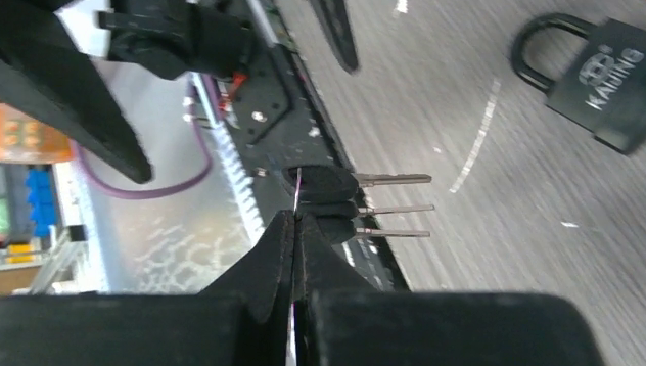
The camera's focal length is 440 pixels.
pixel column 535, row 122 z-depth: 27 cm.
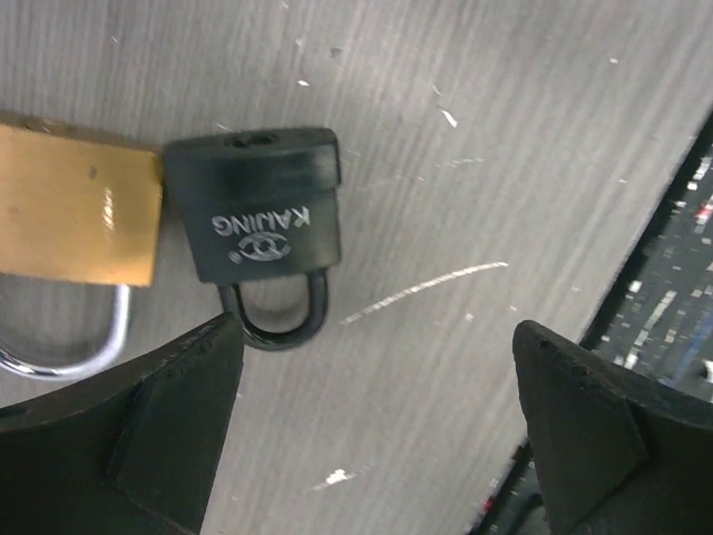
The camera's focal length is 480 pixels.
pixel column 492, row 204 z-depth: 21 cm.
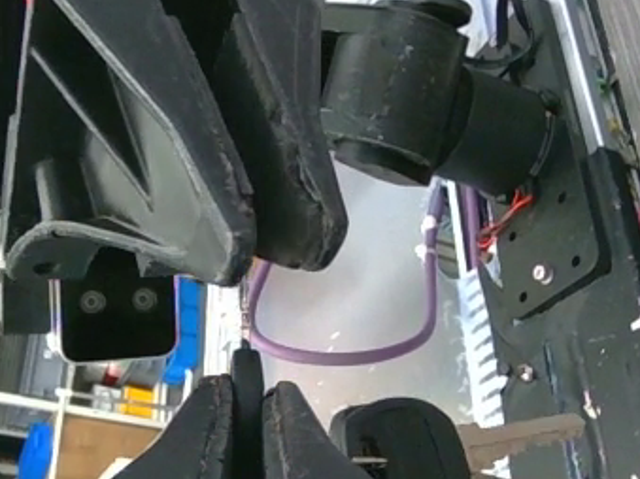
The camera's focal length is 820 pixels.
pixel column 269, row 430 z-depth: 11 cm.
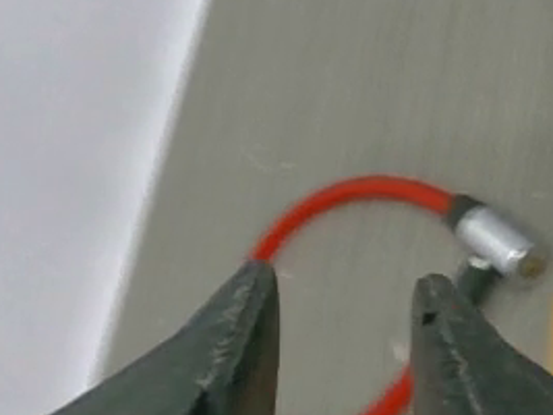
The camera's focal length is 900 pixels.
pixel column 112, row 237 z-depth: 76 cm.
